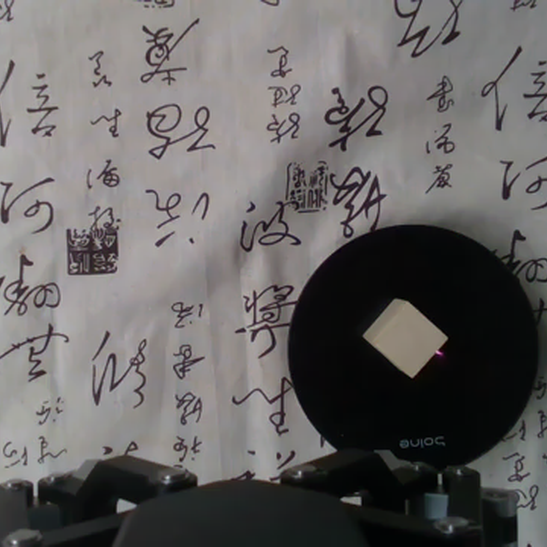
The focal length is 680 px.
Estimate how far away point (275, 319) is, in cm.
42.3
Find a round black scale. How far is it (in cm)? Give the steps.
Pixel: (436, 417)
Endpoints: (293, 319), (537, 366)
Apparent size = sqrt((537 - 293)**2 + (366 - 319)**2) = 248 px
Physical size ~ 14.9 cm
Distance = focal length * physical size / apparent size = 680 * 14.9 / 248 = 40.9 cm
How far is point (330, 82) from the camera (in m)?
0.411
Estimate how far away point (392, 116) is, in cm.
41.7
